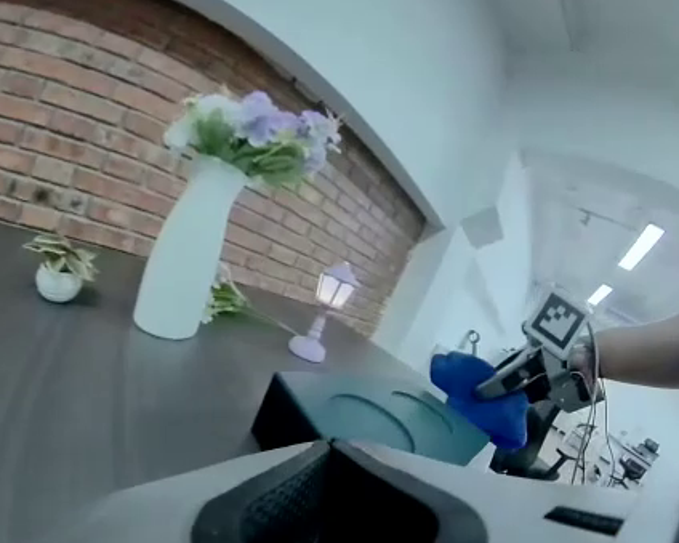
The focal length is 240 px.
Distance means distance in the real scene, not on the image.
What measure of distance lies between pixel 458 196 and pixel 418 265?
46.6cm

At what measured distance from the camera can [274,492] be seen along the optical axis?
0.179ft

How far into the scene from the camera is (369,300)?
128.1 centimetres

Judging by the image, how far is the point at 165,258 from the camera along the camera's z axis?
25.8 cm

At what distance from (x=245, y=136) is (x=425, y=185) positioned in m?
1.004

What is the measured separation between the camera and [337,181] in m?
0.935

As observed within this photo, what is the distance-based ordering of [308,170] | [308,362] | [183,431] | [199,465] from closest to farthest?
[199,465]
[183,431]
[308,170]
[308,362]

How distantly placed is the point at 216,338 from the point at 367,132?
83.3cm

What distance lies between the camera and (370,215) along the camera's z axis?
110.7 cm

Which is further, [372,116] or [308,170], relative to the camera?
[372,116]

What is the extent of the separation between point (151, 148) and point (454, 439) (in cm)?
83.2

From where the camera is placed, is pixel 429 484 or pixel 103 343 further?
pixel 103 343

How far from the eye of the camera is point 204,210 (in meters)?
0.276

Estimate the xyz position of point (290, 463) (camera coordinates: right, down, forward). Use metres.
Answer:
(-0.018, 0.072, 0.072)

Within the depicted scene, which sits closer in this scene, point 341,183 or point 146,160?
point 146,160

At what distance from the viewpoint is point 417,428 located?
186 millimetres

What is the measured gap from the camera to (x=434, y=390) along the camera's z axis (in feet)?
1.895

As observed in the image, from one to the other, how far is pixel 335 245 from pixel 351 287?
60.1 centimetres

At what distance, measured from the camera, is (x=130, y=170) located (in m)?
0.486

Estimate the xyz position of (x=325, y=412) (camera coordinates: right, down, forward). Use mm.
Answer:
(-9, 102, 156)

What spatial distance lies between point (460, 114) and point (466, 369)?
134.8 cm

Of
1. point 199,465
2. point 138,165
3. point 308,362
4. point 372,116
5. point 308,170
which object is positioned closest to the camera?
point 199,465

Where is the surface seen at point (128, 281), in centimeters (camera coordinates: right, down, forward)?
(-39.8, 0.1, 37.0)
